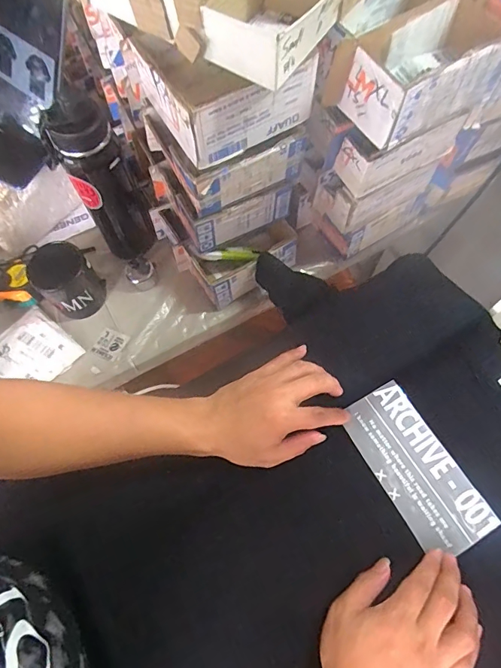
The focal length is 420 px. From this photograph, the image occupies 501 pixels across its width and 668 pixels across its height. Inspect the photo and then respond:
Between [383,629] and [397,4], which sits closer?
[383,629]

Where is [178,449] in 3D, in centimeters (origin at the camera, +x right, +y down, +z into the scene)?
(-7.2, 11.5, 42.1)

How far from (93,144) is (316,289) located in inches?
13.18

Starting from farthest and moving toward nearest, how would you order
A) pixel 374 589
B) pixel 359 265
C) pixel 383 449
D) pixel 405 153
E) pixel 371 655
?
pixel 359 265, pixel 405 153, pixel 383 449, pixel 374 589, pixel 371 655

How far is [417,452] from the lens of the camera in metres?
0.461

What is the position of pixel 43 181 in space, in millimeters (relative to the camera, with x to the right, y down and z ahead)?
(-336, -247, 685)

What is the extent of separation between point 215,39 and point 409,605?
1.783 feet

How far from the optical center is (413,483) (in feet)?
1.475

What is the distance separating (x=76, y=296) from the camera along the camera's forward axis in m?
0.645

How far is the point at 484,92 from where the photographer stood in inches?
19.10

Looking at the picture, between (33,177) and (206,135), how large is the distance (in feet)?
1.182

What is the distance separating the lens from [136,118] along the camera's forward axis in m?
0.607

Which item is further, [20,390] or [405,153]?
[405,153]

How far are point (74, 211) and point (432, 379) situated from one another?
0.660 meters

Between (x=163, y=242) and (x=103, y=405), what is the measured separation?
42.8 cm

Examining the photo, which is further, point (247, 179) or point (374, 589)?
point (247, 179)

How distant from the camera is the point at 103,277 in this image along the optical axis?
71.3 cm

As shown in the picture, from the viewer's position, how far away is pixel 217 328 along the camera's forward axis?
69.3 cm

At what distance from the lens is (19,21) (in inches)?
24.80

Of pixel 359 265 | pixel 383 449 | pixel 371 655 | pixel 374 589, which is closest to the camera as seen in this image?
pixel 371 655

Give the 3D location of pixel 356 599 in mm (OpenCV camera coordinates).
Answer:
(96, 242, 385)

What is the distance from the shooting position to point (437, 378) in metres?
0.504

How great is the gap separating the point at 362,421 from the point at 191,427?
193 millimetres
